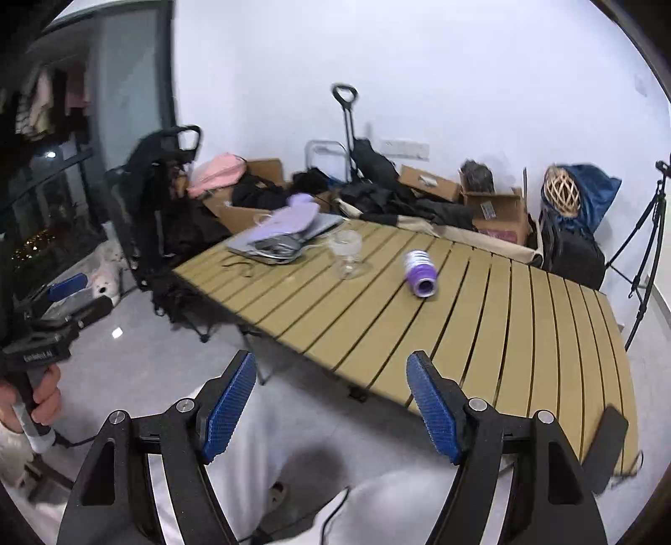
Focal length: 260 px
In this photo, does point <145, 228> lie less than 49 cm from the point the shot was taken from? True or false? False.
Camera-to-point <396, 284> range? Roughly 52.8 cm from the viewpoint.
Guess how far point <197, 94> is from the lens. I'd say 131.4 cm.
